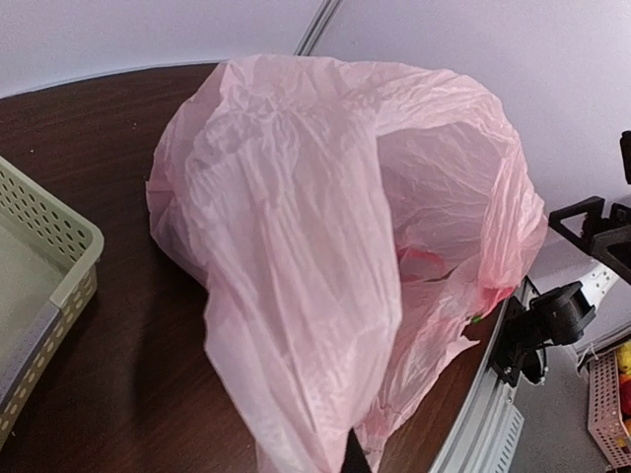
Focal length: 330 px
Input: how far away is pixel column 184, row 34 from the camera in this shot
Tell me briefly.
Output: About 47.5 cm from the camera.
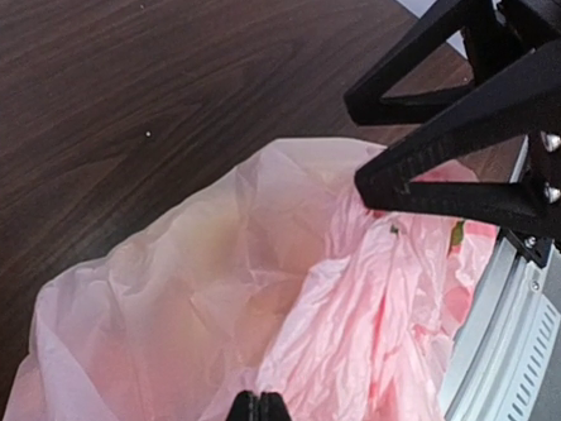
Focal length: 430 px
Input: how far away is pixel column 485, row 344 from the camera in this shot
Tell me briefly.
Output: About 32.7 cm from the camera.
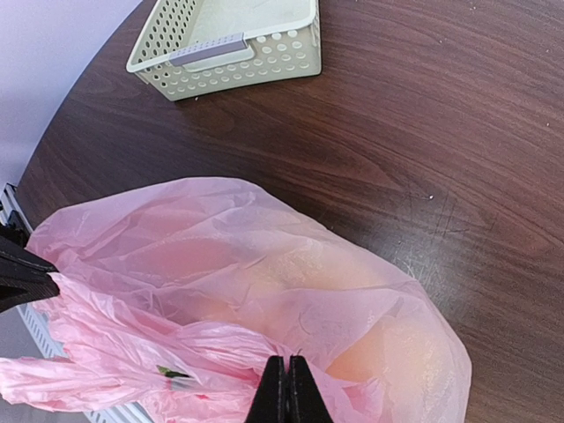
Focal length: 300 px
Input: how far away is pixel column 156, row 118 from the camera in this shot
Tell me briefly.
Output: About 34.5 cm from the camera.
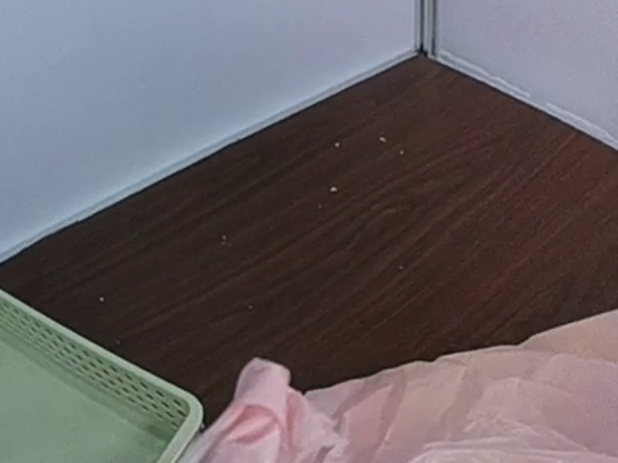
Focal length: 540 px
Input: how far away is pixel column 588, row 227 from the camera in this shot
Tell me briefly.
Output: About 53.2 cm from the camera.
